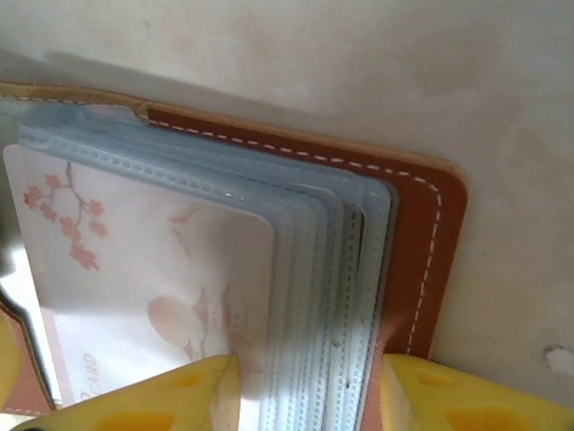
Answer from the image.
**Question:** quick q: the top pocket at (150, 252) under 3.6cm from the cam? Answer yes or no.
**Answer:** no

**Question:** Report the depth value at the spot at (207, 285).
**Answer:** about 0.084m

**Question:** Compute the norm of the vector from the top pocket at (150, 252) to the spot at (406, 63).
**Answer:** about 0.054m

